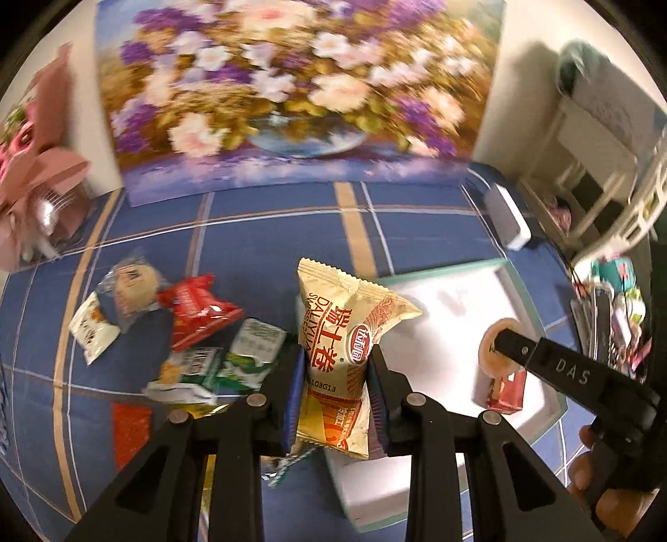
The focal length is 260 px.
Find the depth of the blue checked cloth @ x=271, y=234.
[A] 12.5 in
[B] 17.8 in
A
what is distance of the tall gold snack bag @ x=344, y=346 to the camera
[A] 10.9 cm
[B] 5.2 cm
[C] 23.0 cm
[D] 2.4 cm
A
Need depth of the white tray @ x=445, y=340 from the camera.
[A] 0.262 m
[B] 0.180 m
A
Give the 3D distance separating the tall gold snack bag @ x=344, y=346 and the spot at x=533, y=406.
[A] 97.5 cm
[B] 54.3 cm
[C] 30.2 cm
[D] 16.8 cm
C
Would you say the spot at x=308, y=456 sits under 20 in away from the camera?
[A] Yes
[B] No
A
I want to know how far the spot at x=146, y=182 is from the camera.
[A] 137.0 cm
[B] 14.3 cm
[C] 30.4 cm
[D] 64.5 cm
C
